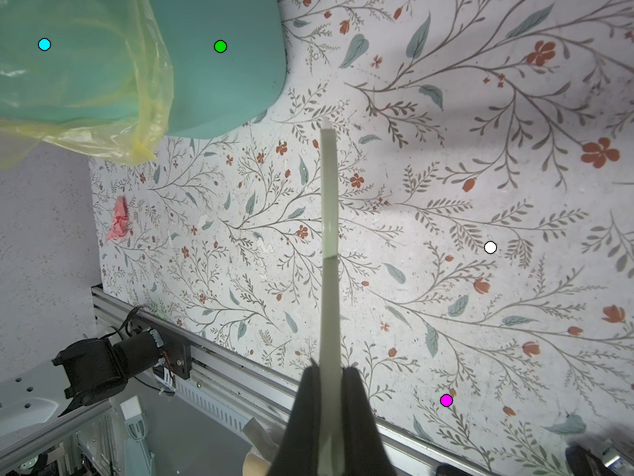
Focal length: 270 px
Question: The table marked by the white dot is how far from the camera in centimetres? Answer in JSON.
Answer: {"result_cm": 21.0}

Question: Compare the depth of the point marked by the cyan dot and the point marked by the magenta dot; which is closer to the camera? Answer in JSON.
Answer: {"result": "point marked by the cyan dot"}

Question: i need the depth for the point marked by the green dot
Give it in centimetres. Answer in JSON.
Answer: {"result_cm": 21.9}

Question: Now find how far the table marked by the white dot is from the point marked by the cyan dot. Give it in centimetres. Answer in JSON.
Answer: {"result_cm": 30.8}

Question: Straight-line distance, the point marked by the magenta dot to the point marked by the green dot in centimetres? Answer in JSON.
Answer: {"result_cm": 35.3}

